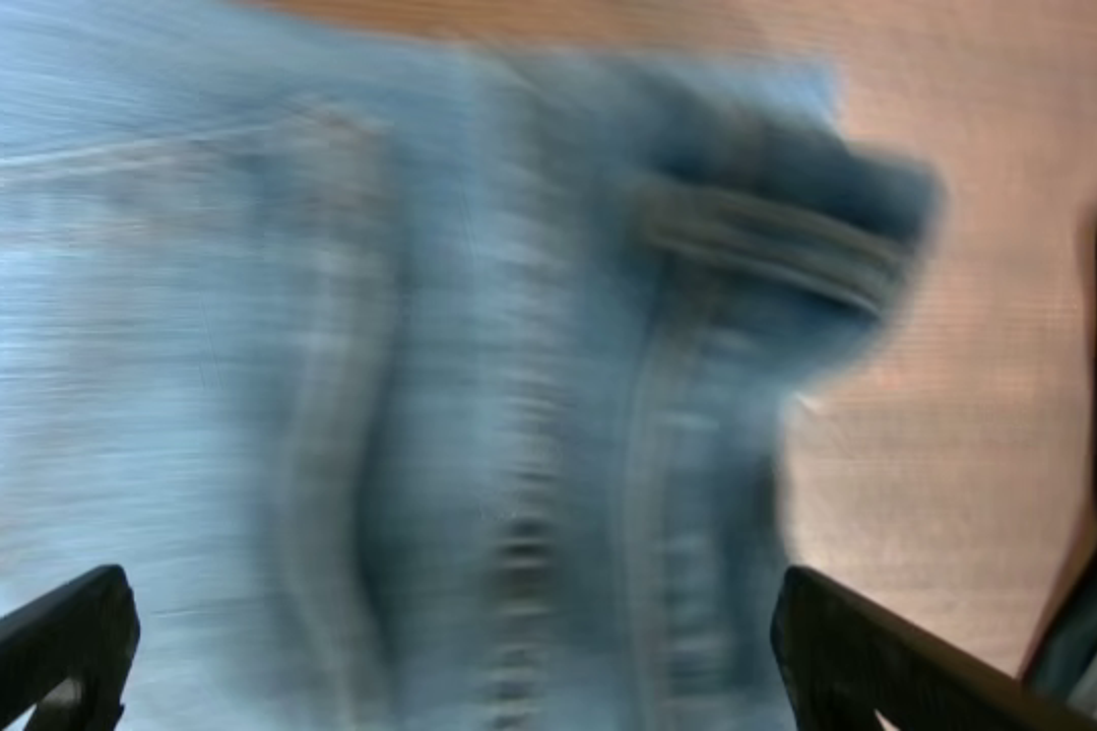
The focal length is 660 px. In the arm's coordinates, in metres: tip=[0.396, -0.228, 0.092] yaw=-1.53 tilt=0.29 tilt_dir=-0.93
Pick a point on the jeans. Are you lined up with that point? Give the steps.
Jeans: at (326, 321)
Where the gripper would land: (374, 388)
Gap right in the image ≈ -0.012 m
Gap up in the image ≈ 0.020 m
Image right, in the arm's axes = (cos(yaw), sin(yaw)) = (cos(-1.53), sin(-1.53)) = (0.041, -0.999)
Image up, in the arm's axes = (-sin(yaw), cos(yaw)) = (0.999, 0.041)
Move = gap right * image right + gap up * image up = -0.012 * (0.041, -0.999) + 0.020 * (0.999, 0.041) = (0.019, 0.013) m
New position = tip + move = (0.396, -0.228) + (0.019, 0.013) = (0.415, -0.215) m
Length of the move = sqrt(0.019^2 + 0.013^2) = 0.023 m
Lined up (within 0.02 m)? 0.023 >= 0.02, so no
